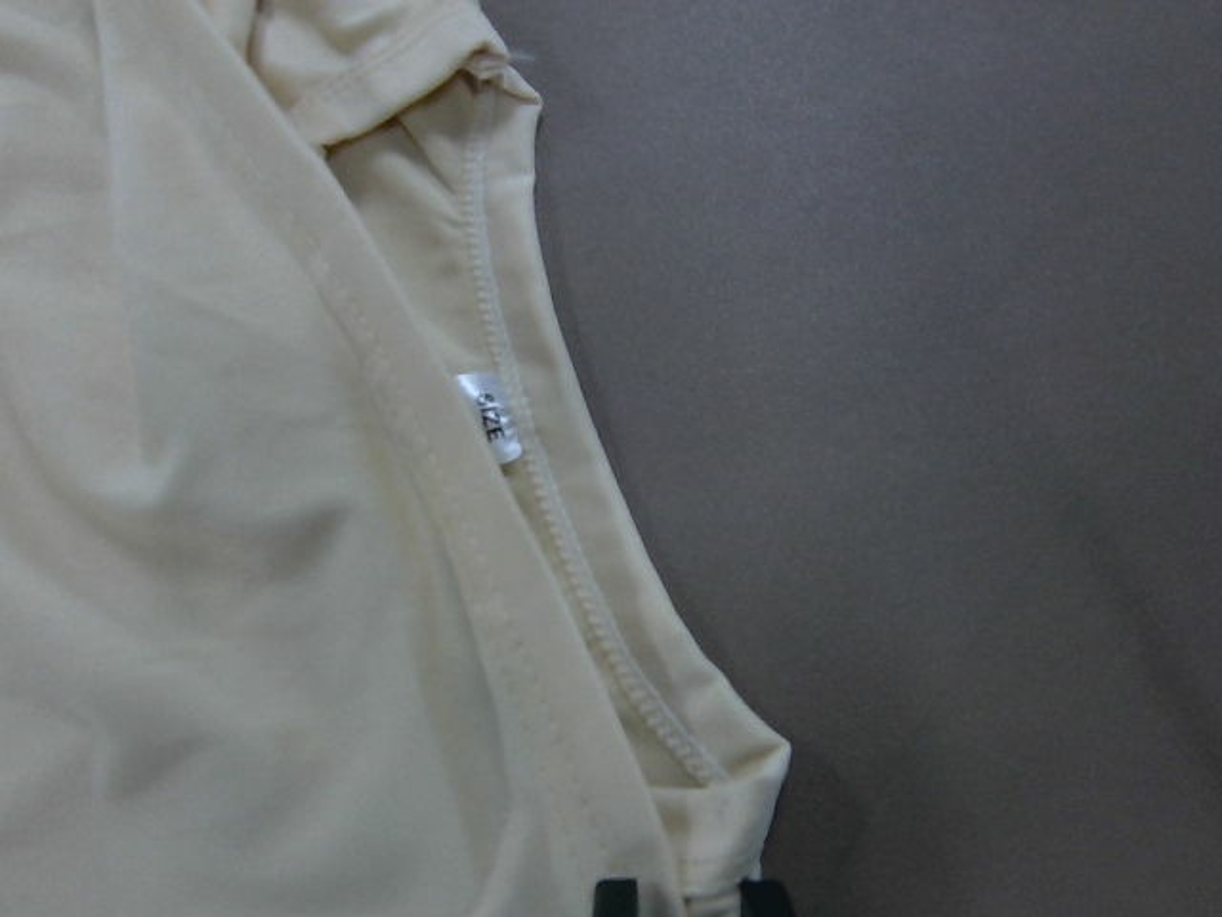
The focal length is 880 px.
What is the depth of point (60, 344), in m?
0.191
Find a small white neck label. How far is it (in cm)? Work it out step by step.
Pixel: (491, 413)
Opposite edges: (474, 373), (518, 458)
Apparent span = sqrt((518 - 474)^2 + (458 - 373)^2) = 96 px
Actual span: about 2.1 cm
Depth = focal length * actual span / apparent span = 880 * 2.1 / 96 = 19.2 cm
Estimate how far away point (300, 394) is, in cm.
17.8
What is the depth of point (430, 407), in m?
0.177
